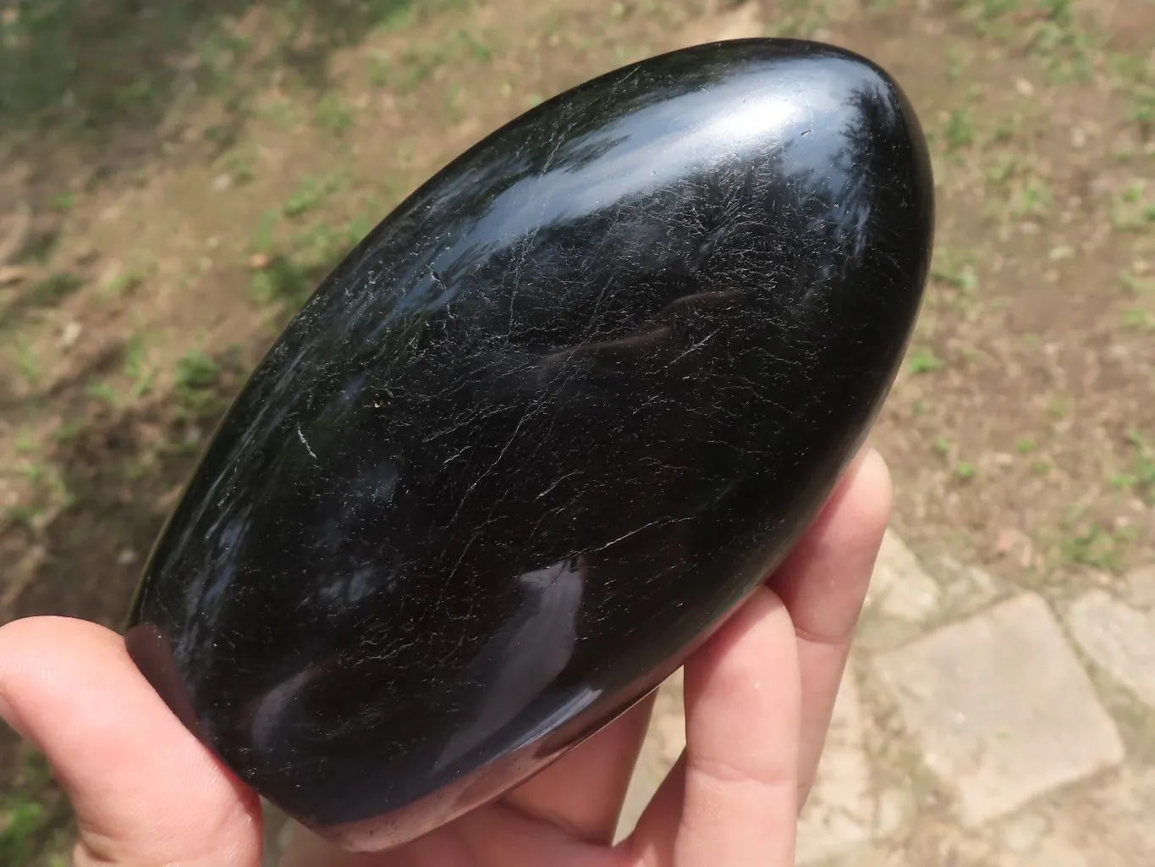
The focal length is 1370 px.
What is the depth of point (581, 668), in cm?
98.3
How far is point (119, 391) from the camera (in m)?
1.74
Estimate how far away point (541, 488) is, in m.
0.96
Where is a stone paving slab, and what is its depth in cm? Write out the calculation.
Position in the image: (1000, 708)
Edge pixels: (908, 645), (1095, 772)
Size in pixels = sqrt((1095 - 908)^2 + (772 - 645)^2) = 226 px
Real size ≈ 24.0 cm
Depth = focal length * real size / size in pixels = 1370 * 24.0 / 226 = 145.5 cm
